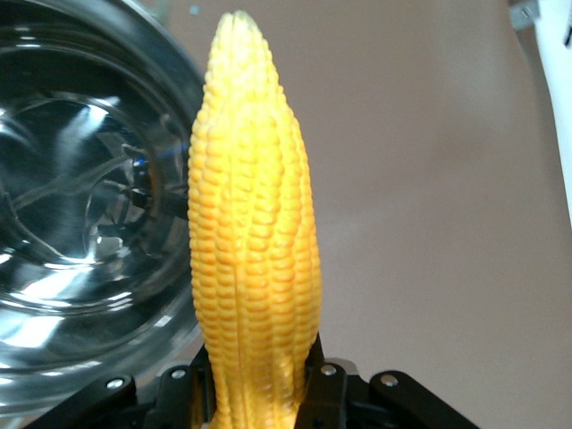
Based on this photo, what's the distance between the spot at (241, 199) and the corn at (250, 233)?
Somewhere around 1.1 centimeters.
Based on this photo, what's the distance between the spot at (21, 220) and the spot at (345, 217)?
Somewhere around 29.4 centimeters.
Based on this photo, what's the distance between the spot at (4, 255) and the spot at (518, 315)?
Somewhere around 59.2 centimeters.
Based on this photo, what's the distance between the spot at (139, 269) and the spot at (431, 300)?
Somewhere around 33.3 centimeters.
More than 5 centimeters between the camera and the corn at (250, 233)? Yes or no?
Yes
